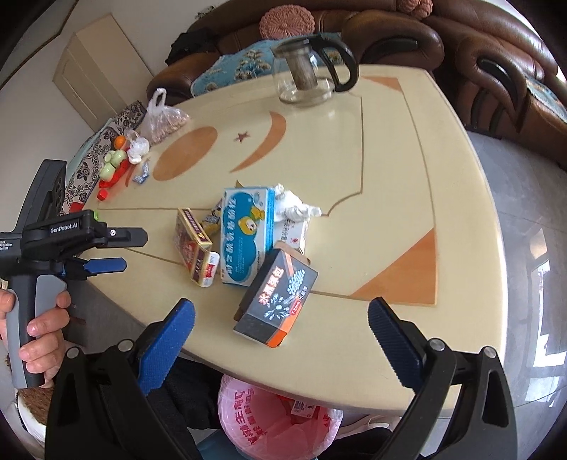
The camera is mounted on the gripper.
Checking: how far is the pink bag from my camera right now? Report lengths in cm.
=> 41.2 cm
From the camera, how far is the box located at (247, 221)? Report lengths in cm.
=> 23.2 cm
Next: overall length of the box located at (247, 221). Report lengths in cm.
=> 10.9 cm
